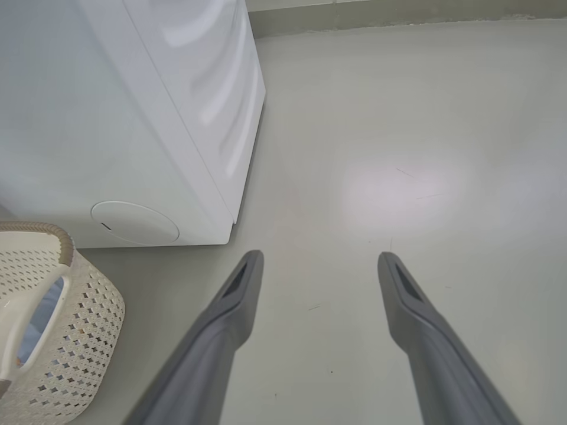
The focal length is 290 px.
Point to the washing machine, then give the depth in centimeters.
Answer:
(81, 118), 25.5 centimeters

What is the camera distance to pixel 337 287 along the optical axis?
1.211 ft

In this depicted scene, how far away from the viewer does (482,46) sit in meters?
0.653

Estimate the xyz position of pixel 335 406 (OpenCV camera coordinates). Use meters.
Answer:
(0.054, 0.203, 0.295)

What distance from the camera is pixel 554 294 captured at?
307 mm

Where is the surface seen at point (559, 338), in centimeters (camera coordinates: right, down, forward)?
(30.4, 14.0, 28.1)

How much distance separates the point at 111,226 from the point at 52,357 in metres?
0.167

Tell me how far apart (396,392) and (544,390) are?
15.0cm

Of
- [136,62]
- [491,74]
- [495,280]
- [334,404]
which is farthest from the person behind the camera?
[491,74]

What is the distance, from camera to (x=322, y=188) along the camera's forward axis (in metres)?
0.475

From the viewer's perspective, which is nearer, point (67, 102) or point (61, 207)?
point (67, 102)

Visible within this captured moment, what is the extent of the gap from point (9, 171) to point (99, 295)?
163mm

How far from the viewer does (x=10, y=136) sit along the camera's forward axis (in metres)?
0.277

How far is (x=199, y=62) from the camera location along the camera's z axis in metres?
0.343

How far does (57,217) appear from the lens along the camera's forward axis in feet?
1.277

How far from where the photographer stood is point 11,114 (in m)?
0.257

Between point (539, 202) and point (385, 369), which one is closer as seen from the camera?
point (385, 369)

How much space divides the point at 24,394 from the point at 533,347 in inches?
19.55

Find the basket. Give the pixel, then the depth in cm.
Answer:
(75, 330), 31.1 cm
